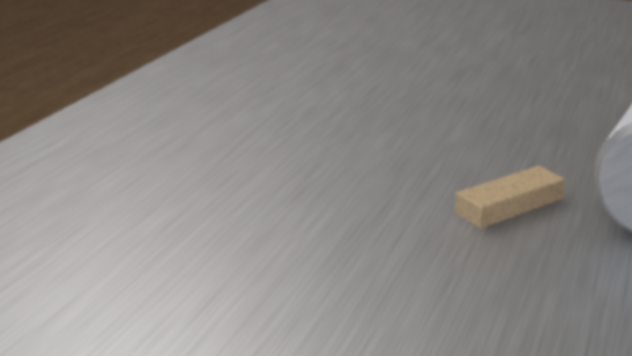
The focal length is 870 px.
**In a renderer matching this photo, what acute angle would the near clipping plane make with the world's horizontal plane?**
63°.

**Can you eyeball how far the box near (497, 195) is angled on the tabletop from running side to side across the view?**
32°.

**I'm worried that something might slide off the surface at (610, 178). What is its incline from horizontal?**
90°.

